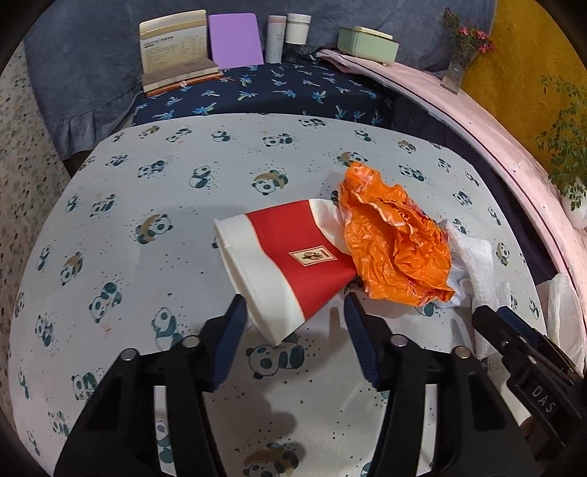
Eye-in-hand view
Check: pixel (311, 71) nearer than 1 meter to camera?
yes
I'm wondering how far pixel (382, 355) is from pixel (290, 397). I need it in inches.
2.9 inches
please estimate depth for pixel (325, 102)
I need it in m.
0.474 meters
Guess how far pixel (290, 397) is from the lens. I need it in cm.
11.0 centimeters
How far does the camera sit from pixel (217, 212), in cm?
18.3 centimeters
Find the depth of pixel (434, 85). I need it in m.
0.609 meters
